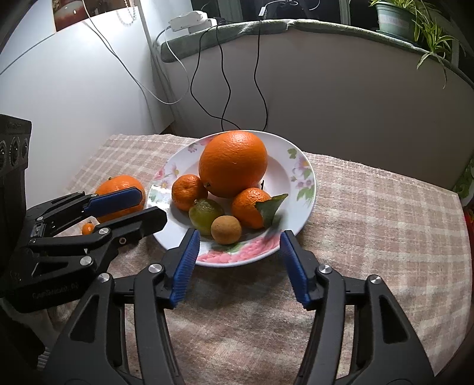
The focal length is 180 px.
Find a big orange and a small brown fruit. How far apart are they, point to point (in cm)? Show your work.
Big orange: pixel (233, 162), depth ≈ 15.9 cm
Small brown fruit: pixel (226, 229), depth ≈ 14.6 cm
Difference in the image plane ≈ 5.6 cm
Depth difference = 15.9 - 14.6 = 1.3 cm
Distance = √(difference in the image plane² + depth difference²) = √(5.6² + 1.3²) = 5.7 cm
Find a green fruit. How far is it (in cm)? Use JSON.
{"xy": [204, 210], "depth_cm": 16.2}
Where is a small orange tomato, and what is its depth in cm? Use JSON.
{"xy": [88, 227], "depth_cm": 19.1}
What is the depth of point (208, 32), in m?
0.368
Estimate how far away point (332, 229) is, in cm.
16.4
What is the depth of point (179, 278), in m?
0.074
